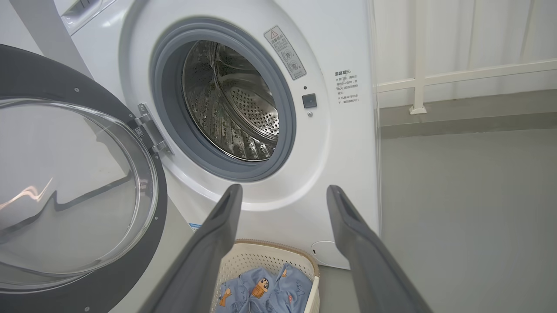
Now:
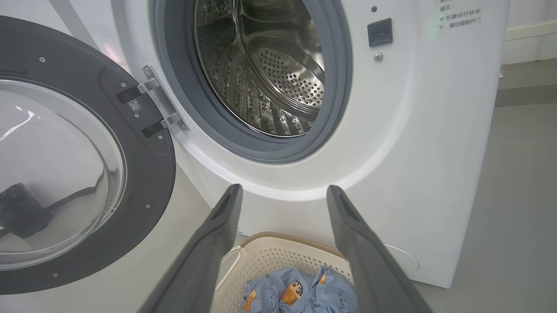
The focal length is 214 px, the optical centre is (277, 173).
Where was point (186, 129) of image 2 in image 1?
[171, 154]
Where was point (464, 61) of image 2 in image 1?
[354, 121]
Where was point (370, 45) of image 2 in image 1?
[305, 107]
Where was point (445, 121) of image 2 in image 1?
[350, 153]
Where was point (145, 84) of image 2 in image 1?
[140, 118]
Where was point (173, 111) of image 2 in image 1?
[161, 139]
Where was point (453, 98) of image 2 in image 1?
[352, 140]
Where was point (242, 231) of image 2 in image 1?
hidden
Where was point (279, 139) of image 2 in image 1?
[249, 163]
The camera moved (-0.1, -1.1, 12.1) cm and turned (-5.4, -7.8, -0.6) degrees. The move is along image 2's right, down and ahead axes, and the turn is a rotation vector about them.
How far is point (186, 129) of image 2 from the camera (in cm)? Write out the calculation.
In image 1: (171, 154)
Lens distortion: small
Without the rotation = (171, 154) rotated by (5.4, 7.8, 0.6) degrees = (204, 134)
Disparity in x = 204 - 186 = 18 px
Pixels from centre = 204 - 277 = -73 px
Depth = (focal length * move right - pixels from centre * move ahead) / disparity = (214 * (-0.1) - (-73) * 12.1) / 18 = (-21.4 - (-883.3)) / 18 = 861.9 / 18 = 47.9 cm
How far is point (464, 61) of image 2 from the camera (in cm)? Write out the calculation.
In image 1: (354, 121)
Lens distortion: too large to triangulate
Estimated depth ≈ 17.9 cm
